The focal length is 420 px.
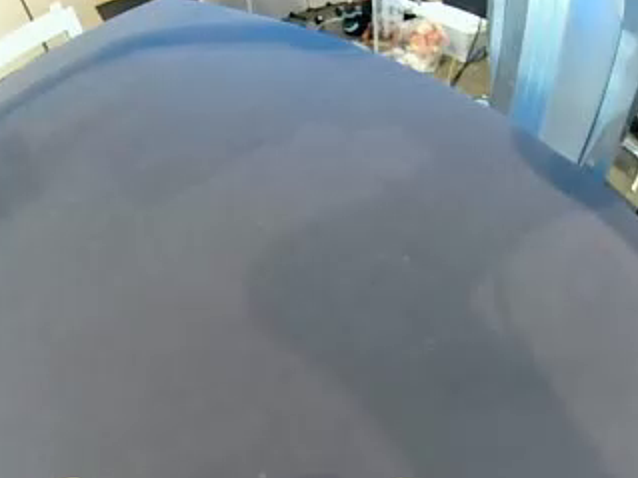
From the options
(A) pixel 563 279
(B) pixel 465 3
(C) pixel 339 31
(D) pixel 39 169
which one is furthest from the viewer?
(C) pixel 339 31

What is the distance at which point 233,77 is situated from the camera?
22.72 inches

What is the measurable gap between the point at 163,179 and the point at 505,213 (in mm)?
349

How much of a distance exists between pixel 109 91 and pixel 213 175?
1.111 feet

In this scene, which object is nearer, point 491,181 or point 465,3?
point 491,181

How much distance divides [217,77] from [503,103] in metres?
0.58

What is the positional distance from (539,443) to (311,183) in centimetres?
30.1

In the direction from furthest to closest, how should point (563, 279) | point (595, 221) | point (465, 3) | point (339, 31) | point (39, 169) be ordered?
point (339, 31) > point (465, 3) > point (39, 169) > point (595, 221) > point (563, 279)

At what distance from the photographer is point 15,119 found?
2.011 feet

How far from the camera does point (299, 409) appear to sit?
0.27 meters

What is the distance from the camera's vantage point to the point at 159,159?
1.501ft

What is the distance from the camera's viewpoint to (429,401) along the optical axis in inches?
10.58

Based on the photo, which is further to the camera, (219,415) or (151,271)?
(151,271)

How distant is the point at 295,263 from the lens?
1.145 feet

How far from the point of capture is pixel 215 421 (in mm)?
262

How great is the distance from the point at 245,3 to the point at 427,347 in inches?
95.34

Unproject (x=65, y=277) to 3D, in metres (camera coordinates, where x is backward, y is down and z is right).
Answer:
(-0.353, 0.028, -0.241)

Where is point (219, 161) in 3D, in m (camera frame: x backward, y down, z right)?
(-0.445, -0.086, -0.104)

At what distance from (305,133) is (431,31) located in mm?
2045

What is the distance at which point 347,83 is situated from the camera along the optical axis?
54.1 cm

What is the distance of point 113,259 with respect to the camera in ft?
1.19

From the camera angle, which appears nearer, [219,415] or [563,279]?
[219,415]

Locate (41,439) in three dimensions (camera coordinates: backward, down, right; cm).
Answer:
(-24.7, 14.8, -21.2)
